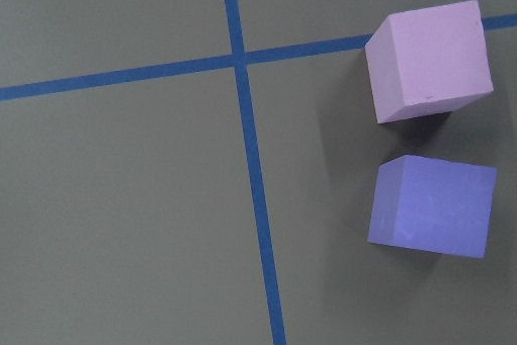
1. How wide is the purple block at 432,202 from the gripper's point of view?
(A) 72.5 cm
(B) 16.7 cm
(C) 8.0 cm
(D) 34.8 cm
C
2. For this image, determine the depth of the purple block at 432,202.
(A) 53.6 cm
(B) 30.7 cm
B
